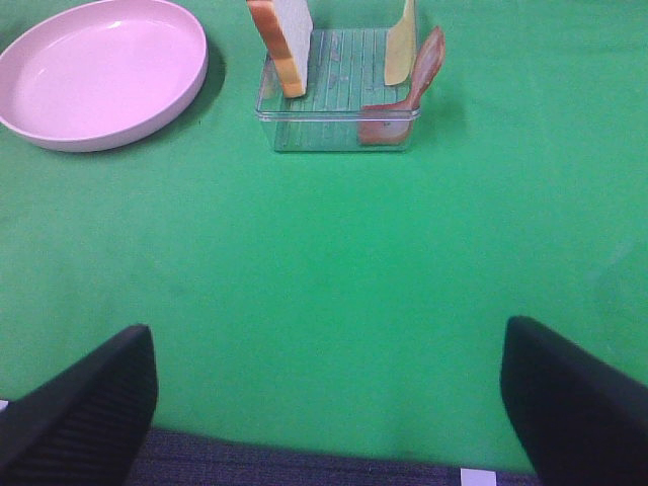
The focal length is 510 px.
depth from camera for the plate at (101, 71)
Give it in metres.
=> 0.51 metres
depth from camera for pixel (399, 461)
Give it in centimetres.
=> 30 centimetres
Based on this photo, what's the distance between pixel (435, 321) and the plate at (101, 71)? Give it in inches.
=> 16 inches
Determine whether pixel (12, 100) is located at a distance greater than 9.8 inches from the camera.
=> yep
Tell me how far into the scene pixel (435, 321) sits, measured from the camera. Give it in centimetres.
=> 34 centimetres
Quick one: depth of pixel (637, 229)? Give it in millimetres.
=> 366 millimetres
